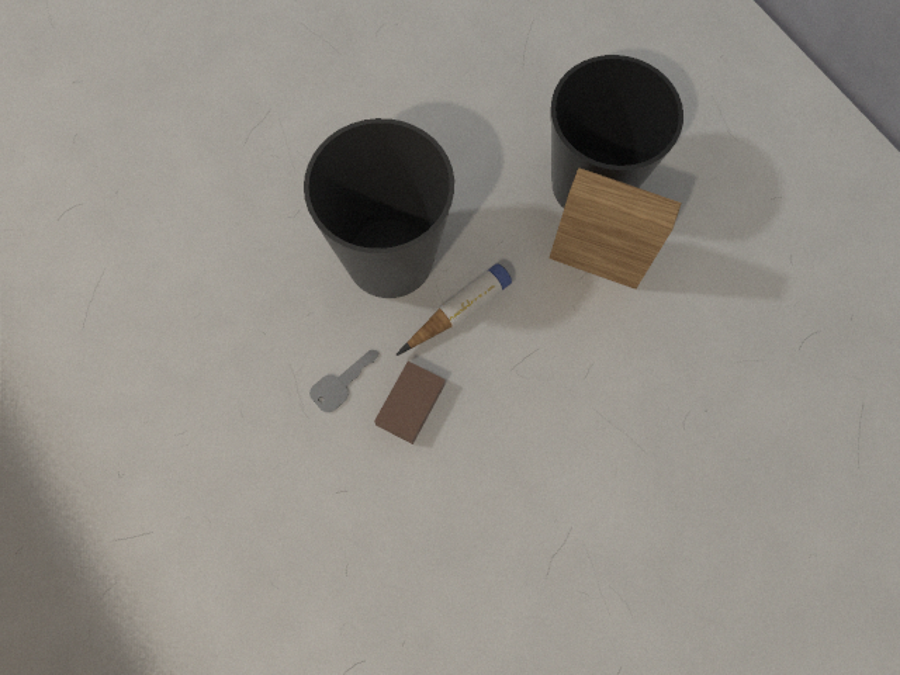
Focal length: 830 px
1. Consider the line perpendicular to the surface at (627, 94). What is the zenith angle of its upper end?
82°
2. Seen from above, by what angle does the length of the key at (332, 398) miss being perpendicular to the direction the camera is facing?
43°
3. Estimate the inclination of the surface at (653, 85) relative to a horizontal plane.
82°
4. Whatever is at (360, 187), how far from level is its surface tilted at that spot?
83°
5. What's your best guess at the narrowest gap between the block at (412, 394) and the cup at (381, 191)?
1.9 inches
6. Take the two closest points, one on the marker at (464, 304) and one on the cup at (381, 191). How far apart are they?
0.8 inches
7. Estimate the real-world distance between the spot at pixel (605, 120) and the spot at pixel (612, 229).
4.2 inches
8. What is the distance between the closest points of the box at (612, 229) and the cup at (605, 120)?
0.3 inches
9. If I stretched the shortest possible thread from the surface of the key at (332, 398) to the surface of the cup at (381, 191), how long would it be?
1.5 inches
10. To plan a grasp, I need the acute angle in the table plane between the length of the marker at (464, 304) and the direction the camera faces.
49°
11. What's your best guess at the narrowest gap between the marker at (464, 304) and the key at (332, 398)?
0.5 inches
